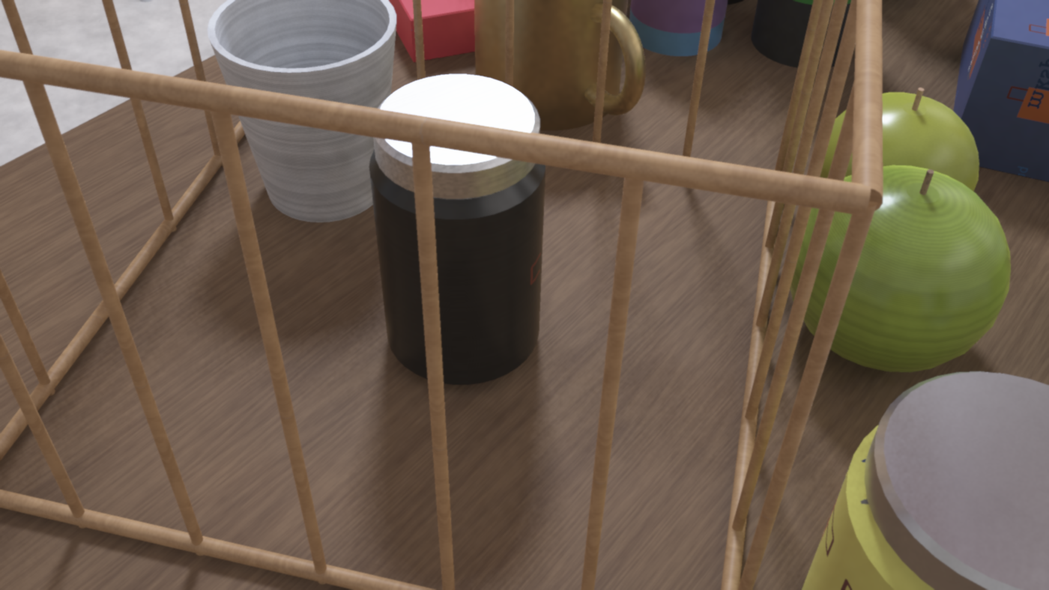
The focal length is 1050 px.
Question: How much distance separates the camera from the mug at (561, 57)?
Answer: 524 millimetres.

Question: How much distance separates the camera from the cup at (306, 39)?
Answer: 498 millimetres.

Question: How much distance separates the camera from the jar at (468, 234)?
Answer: 364 millimetres.

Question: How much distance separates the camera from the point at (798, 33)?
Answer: 589 millimetres.

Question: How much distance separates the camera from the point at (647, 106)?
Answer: 573 millimetres.

